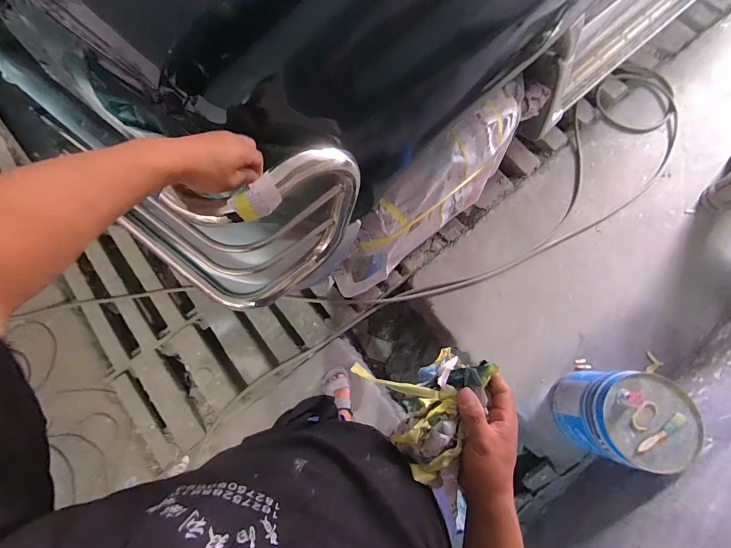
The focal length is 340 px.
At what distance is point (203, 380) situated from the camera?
143.3 cm

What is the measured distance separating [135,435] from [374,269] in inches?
48.03

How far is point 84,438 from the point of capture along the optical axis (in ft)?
4.197

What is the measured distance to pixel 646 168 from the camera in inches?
67.04

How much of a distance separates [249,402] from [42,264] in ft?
4.176

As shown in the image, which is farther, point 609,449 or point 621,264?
point 621,264

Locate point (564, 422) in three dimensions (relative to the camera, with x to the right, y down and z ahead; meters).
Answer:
(0.764, 0.573, 1.309)

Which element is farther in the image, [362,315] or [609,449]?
[362,315]

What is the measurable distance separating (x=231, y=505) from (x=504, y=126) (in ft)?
3.243

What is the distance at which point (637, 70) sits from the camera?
6.105 ft

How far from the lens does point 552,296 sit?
1544 millimetres

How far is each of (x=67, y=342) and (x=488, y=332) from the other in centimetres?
187.5

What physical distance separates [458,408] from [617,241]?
1642 millimetres

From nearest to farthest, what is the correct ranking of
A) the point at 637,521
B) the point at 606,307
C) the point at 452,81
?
the point at 452,81
the point at 637,521
the point at 606,307

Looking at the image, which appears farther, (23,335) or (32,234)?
(23,335)

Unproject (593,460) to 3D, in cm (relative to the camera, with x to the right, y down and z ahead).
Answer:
(88.2, 72.3, 131.8)

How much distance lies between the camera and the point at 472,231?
5.308 feet

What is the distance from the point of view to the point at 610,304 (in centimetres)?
151.8

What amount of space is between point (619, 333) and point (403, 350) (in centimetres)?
95.6

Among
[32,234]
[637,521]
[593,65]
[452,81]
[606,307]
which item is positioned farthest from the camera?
[606,307]

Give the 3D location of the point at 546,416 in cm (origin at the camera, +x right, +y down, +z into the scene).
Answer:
(75.3, 59.4, 141.5)

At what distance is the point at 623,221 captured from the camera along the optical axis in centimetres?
164.1

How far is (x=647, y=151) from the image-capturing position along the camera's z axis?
172.6 cm
